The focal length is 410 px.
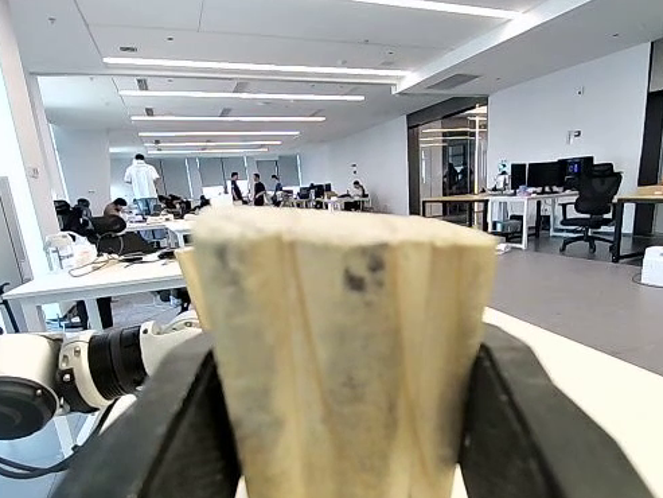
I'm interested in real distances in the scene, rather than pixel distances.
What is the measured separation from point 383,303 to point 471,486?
0.126 feet

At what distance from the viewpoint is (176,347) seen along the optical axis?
0.074 meters

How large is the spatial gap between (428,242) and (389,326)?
0.014m

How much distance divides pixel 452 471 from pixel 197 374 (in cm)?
5.0

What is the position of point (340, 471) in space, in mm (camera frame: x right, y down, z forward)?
(2, 38, 67)

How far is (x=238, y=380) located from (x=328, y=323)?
0.018 meters

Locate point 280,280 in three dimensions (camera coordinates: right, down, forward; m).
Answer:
(-0.007, 0.005, 0.061)

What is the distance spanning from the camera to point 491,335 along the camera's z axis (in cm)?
7.1

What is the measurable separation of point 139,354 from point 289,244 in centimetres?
37.2

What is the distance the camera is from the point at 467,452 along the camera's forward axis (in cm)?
7.0

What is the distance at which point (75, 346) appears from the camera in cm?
37.9

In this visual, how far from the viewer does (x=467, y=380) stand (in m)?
0.068

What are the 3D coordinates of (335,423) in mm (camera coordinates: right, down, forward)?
(1, 29, 65)

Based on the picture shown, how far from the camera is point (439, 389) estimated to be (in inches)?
2.61

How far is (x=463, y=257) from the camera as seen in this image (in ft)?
0.201

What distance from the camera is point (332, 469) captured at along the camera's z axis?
0.220 ft

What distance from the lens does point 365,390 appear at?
0.208 ft
